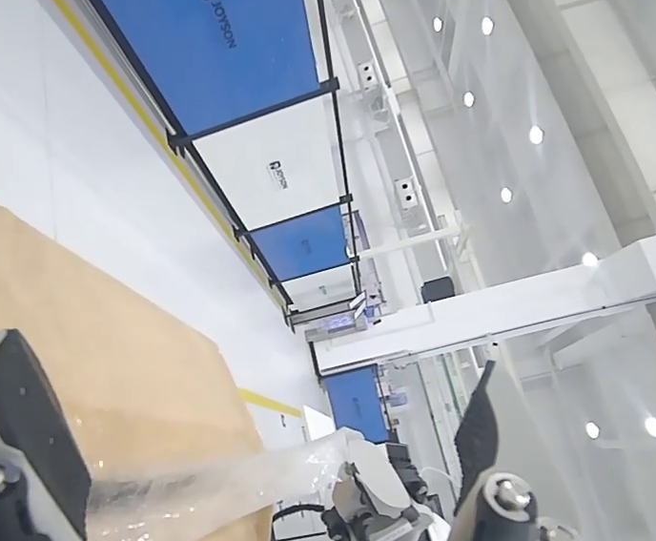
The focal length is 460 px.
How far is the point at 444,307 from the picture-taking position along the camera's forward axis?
7700 mm

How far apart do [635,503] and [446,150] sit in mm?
6619

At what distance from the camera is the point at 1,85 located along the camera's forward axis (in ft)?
4.795

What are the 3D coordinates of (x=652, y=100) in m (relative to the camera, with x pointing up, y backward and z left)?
(2.217, -6.760, -4.248)

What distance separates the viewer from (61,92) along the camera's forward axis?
187.2cm

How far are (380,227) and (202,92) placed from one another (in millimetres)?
5443

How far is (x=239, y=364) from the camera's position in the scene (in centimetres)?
349.3

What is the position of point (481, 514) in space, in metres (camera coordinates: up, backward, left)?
(-0.040, -0.074, -0.026)

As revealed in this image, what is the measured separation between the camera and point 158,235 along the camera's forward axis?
252.5 cm

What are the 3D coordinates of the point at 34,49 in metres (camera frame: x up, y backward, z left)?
(0.880, -1.742, 1.143)

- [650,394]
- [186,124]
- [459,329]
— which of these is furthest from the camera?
[459,329]

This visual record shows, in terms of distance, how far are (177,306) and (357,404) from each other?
5.889 m

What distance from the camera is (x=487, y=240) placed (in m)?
8.969

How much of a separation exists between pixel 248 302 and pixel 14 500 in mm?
4367

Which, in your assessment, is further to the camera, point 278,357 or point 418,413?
point 418,413

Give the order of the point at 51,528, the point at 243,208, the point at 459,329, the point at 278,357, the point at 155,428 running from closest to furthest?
the point at 51,528
the point at 155,428
the point at 243,208
the point at 278,357
the point at 459,329

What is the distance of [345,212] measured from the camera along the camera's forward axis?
476.7cm

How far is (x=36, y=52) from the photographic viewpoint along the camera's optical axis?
5.745 ft

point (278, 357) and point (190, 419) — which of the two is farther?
point (278, 357)

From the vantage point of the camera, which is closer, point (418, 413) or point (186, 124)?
point (186, 124)

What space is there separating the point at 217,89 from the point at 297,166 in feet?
3.495

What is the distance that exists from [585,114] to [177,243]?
7030 mm

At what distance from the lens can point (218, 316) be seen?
3288 millimetres
